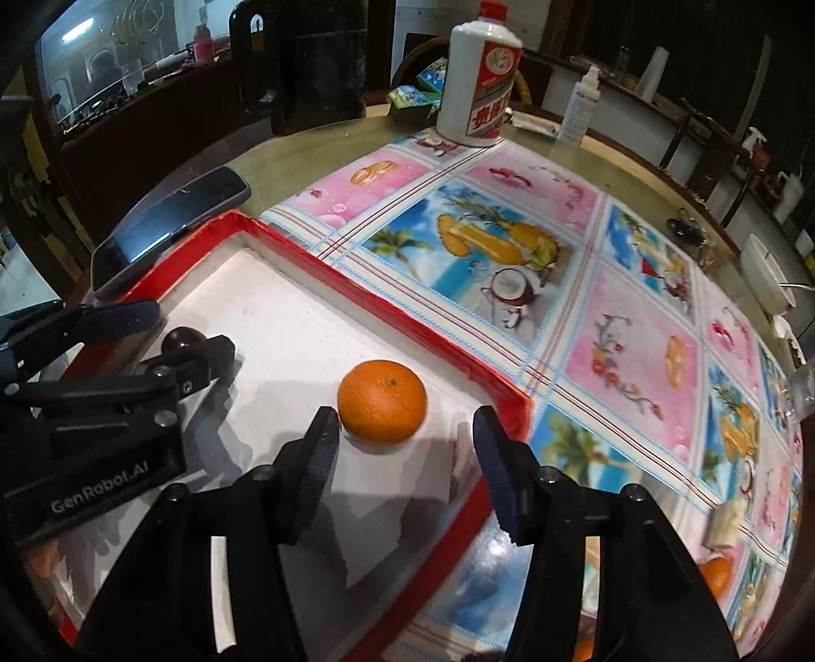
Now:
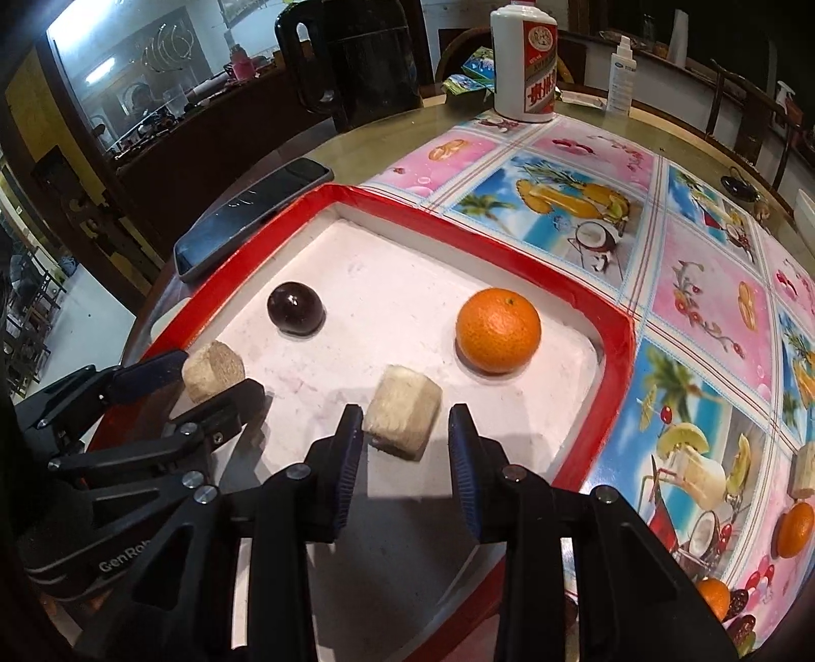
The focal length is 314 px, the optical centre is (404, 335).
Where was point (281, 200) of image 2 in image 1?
[195, 217]
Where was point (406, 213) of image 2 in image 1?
[303, 258]
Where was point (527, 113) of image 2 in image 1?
[469, 136]
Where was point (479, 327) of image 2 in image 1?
[356, 409]
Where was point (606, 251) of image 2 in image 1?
[523, 304]
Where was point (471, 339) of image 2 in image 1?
[348, 418]
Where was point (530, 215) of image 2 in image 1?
[445, 257]
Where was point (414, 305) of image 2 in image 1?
[304, 360]
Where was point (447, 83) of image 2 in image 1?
[393, 94]
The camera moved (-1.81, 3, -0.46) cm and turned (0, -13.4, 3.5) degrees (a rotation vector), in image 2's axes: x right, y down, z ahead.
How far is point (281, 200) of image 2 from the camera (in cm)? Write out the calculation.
Same point in image 1: (195, 217)
Lens distortion: too large to triangulate
Estimated depth ≈ 23.5 cm
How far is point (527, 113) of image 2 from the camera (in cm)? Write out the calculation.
Same point in image 1: (469, 136)
Lens distortion: too large to triangulate
Estimated depth ≈ 27.6 cm
